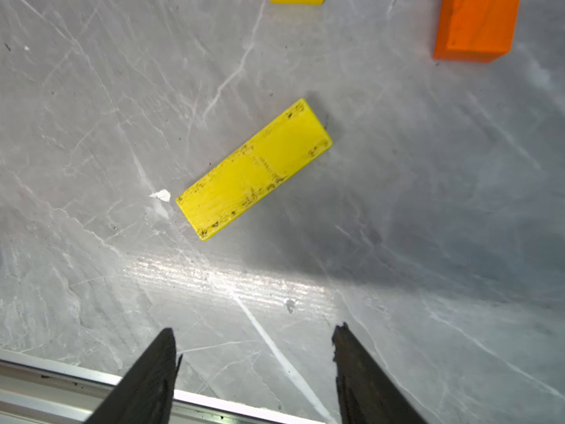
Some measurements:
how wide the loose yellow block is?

Around 1.1 in, I'd say.

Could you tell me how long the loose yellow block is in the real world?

Probably 3.5 in.

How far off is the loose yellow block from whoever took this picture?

5.8 in.

